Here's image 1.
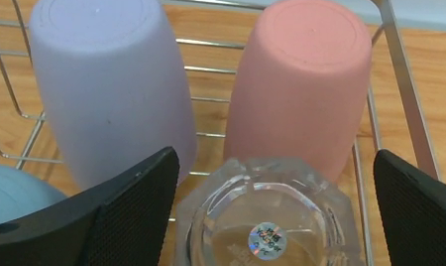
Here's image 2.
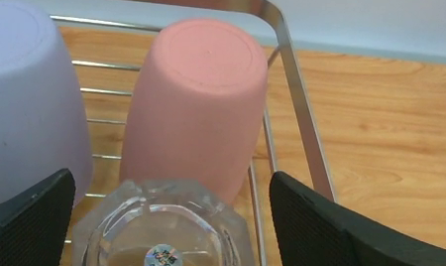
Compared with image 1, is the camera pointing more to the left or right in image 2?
right
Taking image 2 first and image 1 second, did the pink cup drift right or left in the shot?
right
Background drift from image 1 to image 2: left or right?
left
